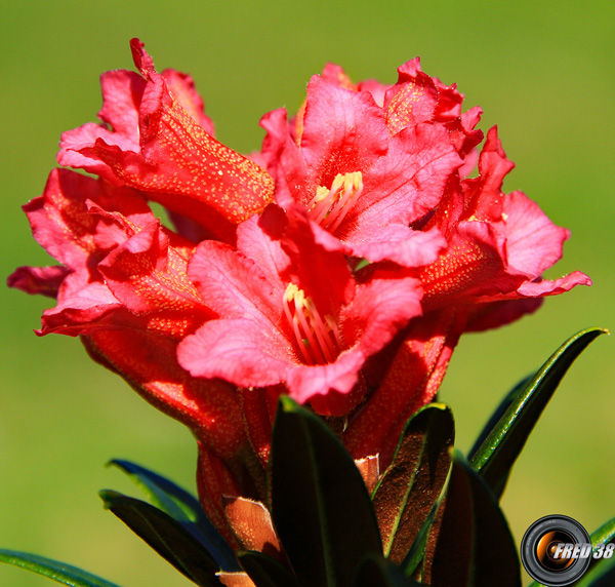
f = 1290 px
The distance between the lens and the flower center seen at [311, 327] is 10.8 centimetres.
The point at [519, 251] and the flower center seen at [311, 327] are 2.1 centimetres apart.
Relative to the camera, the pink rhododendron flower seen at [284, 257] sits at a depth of 10.6 centimetres.
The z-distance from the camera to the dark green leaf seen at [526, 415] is 11.2 centimetres.
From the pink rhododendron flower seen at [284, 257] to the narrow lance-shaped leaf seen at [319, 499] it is 2.0 centimetres.
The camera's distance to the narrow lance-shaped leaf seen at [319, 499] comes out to 10.2 centimetres.
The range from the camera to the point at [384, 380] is 11.3 centimetres.
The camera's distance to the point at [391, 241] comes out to 10.3 centimetres.
